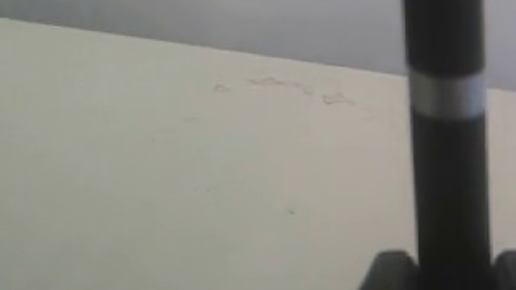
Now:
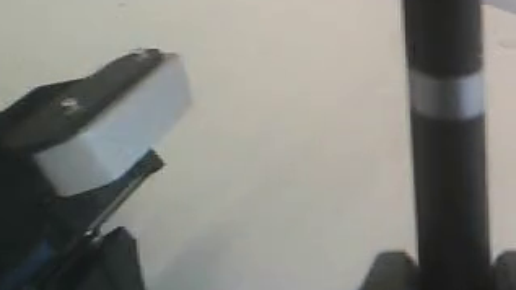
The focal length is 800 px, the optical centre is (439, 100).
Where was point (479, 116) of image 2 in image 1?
moved
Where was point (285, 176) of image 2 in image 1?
out of view
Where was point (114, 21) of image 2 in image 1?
out of view
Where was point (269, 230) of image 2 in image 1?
out of view
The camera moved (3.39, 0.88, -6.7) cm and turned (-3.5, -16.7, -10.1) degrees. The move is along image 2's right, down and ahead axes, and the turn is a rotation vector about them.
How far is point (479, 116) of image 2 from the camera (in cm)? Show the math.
In image 1: it moved, so can't triangulate
Depth by eye: about 9.7 cm
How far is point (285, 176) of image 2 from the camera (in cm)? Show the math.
In image 1: out of view, so can't triangulate
Depth by eye: about 48.1 cm
